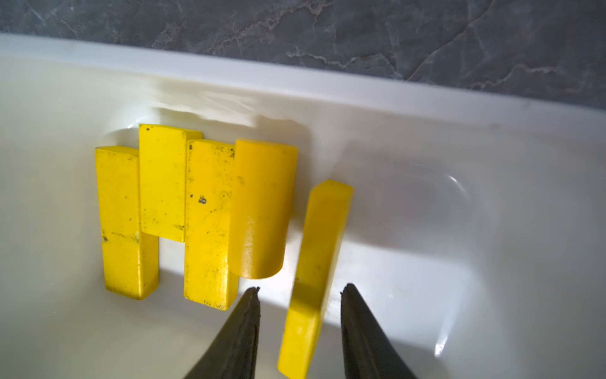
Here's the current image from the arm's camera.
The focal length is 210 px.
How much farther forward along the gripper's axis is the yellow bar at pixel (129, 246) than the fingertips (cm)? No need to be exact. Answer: 4 cm.
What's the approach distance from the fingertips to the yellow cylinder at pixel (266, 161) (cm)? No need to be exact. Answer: 2 cm.
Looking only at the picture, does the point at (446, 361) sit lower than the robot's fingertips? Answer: Yes.
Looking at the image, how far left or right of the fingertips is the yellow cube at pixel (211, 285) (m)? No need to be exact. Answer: Left: 0.05 m.
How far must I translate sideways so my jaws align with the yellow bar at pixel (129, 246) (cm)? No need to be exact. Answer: Left: 11 cm.
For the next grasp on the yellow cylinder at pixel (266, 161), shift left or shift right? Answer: Left.
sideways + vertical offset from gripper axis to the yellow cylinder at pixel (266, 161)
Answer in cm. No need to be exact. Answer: Left: 1 cm; up: 6 cm.
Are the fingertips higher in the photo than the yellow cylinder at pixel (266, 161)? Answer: No.
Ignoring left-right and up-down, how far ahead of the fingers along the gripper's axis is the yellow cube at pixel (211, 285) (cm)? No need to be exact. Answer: 2 cm.
